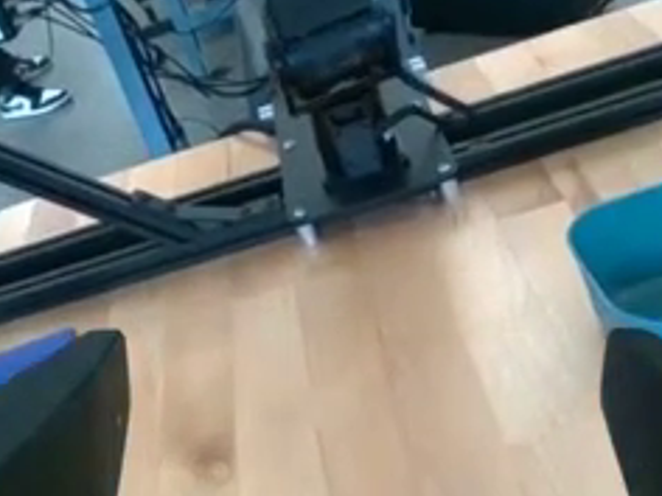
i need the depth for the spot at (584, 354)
0.490 m.

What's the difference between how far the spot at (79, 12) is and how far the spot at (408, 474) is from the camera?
1.364 m.

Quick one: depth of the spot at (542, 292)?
0.538 m.

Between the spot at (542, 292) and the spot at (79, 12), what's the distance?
1.527 m.

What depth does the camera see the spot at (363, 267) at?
0.607 m.

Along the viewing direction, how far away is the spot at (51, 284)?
0.673 m.

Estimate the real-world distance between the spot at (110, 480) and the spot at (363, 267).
0.513 m.

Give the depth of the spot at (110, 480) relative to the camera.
0.095 m.

